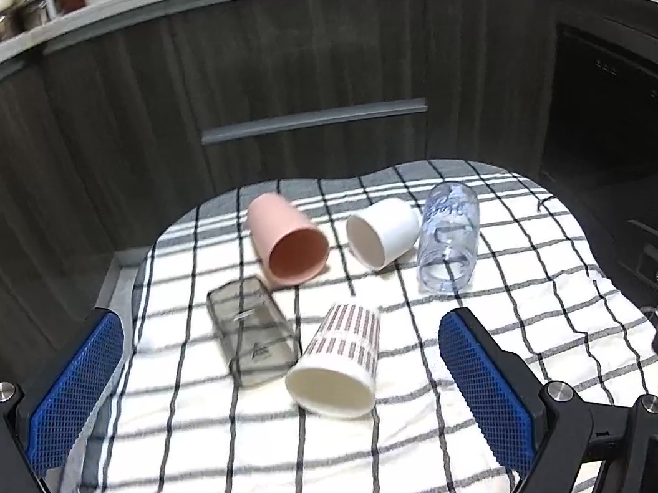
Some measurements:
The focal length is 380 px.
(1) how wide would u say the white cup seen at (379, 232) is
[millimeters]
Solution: 90 millimeters
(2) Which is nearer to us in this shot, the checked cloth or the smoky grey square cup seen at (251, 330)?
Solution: the checked cloth
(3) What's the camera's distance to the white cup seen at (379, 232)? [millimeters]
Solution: 391 millimeters
